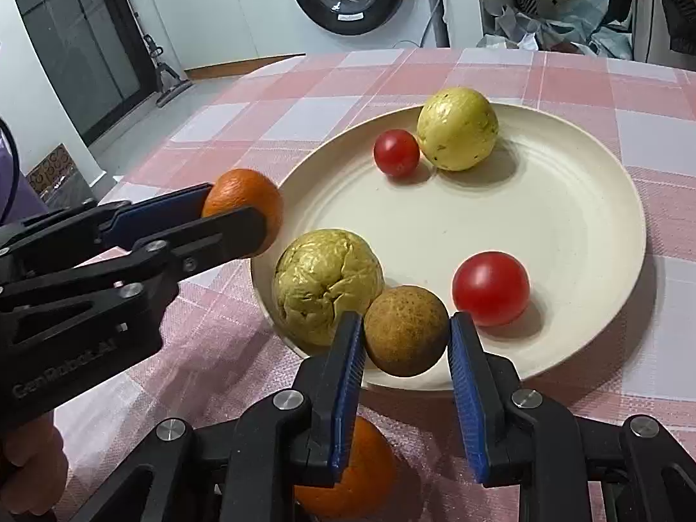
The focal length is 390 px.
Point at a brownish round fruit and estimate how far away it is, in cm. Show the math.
Location: (405, 323)
Edges: (403, 286), (410, 376)
Apparent size = √((410 - 403)² + (376 - 286)²) = 90 px
Physical size ≈ 2.6 cm
Distance from the camera = focal length × physical size / apparent size = 390 × 2.6 / 90 = 11.3 cm
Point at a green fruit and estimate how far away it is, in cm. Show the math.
Location: (458, 126)
Edges: (432, 96), (481, 160)
Apparent size = √((481 - 432)² + (160 - 96)²) = 81 px
Physical size ≈ 4.6 cm
Distance from the camera = focal length × physical size / apparent size = 390 × 4.6 / 81 = 22.1 cm
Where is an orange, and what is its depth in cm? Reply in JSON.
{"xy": [362, 490], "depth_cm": 10.3}
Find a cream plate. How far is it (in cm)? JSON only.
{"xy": [551, 198], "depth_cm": 20.4}
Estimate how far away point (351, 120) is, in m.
0.32
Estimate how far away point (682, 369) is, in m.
0.13
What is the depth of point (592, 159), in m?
0.20
